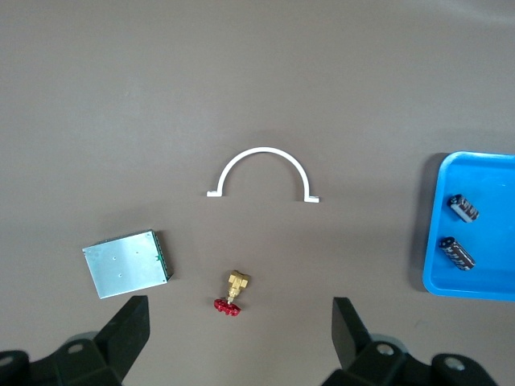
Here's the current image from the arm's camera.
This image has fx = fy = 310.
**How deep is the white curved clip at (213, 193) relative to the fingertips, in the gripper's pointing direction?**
approx. 38.9 cm

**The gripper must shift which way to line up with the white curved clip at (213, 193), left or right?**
left

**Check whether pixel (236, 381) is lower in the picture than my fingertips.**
yes

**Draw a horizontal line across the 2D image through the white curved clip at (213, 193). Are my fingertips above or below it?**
below

